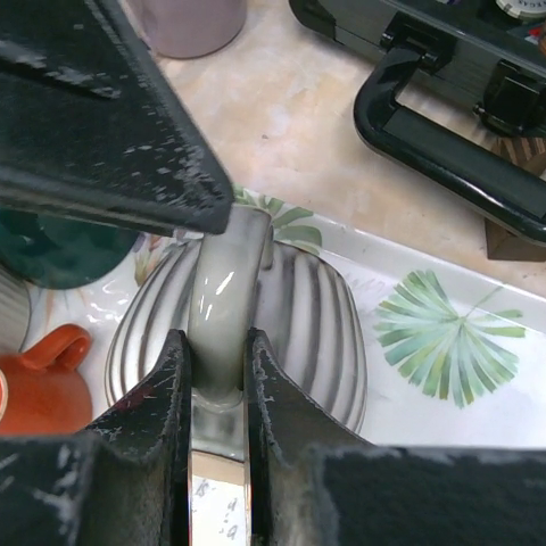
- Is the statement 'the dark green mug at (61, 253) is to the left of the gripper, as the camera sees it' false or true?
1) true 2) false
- 1) true
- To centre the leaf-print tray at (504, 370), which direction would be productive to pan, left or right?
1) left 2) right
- 2) right
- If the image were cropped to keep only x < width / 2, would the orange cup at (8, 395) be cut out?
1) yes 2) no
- 2) no
